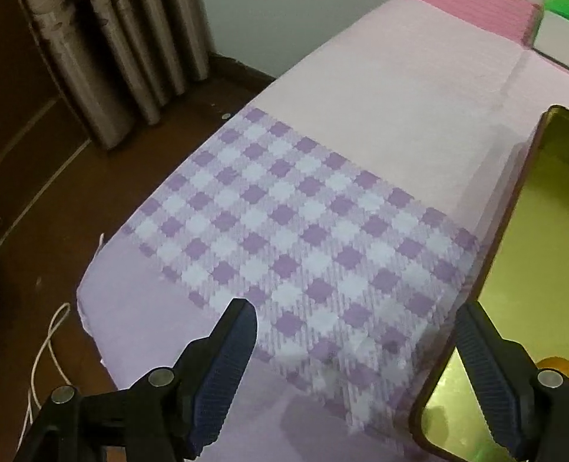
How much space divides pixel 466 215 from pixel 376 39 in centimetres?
20.3

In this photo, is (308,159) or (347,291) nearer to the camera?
(347,291)

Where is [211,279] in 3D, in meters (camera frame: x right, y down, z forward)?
(-0.046, 0.030, 0.221)

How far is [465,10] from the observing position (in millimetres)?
327

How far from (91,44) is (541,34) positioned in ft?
3.05

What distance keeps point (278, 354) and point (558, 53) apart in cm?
39.3

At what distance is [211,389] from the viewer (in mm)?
81

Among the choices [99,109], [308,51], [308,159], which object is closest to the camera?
[308,159]

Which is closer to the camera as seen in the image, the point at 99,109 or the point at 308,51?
the point at 308,51

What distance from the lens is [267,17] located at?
0.75 metres

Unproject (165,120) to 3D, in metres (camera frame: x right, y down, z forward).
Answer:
(-0.377, -0.330, 1.045)

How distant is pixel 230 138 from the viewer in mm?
268

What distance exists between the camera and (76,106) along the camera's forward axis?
2.713 feet

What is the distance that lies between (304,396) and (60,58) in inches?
34.97

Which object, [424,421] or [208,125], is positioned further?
[208,125]

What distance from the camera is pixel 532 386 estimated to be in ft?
0.21

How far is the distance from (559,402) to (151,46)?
3.491 feet

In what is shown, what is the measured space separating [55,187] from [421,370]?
3.906 ft

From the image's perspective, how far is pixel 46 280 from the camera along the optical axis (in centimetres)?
87.6

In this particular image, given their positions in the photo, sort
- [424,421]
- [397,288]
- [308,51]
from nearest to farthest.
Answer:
[424,421] → [397,288] → [308,51]

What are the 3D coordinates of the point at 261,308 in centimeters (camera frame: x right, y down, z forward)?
(-1.4, 4.5, 20.9)

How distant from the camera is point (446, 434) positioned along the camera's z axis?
16.0 centimetres

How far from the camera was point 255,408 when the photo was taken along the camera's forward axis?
184mm
